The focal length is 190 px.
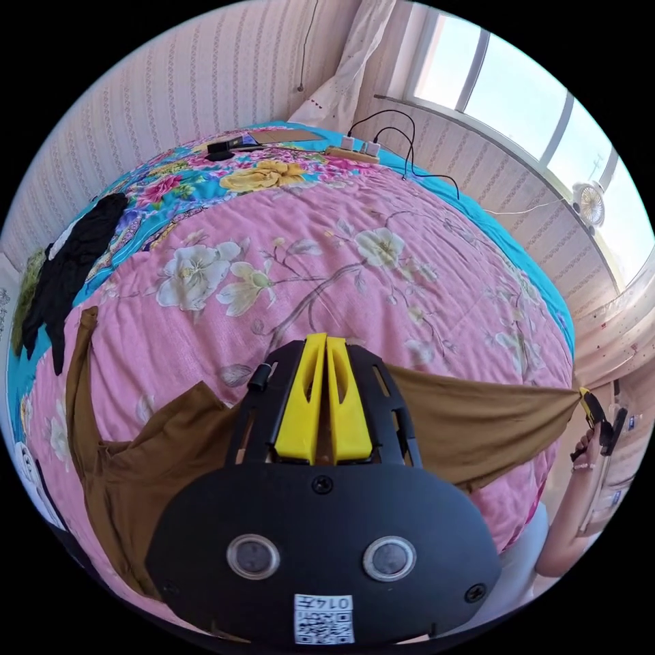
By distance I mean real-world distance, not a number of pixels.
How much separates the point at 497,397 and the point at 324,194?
434 millimetres

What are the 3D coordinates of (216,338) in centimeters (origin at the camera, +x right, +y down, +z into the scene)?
(-11.0, 0.3, 16.8)

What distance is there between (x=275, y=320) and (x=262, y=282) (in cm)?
4.9

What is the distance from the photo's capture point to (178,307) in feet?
0.56

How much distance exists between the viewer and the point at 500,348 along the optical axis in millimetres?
221

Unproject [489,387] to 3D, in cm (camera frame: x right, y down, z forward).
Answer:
(20.0, 6.6, 18.6)

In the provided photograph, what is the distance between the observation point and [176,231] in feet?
0.73

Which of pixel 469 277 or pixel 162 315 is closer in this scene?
pixel 162 315

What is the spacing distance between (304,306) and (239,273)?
0.279 feet

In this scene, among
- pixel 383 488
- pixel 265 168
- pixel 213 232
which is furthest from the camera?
pixel 265 168

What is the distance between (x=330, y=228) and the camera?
0.832 feet

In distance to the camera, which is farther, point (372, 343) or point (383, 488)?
point (372, 343)

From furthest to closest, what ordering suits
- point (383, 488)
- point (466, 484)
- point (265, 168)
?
1. point (265, 168)
2. point (466, 484)
3. point (383, 488)

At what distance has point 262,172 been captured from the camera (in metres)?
0.34

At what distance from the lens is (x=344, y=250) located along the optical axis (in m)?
0.23

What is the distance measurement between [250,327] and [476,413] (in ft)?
0.86

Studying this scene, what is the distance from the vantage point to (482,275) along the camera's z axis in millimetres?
290

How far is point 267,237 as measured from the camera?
0.752ft

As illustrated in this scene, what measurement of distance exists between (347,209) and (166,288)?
29.7 centimetres

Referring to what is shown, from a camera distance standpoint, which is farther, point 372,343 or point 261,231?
point 261,231

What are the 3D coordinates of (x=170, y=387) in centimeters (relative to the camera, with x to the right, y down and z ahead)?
(-15.3, 5.0, 14.2)

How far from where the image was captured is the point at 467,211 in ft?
1.33

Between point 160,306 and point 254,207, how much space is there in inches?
8.54
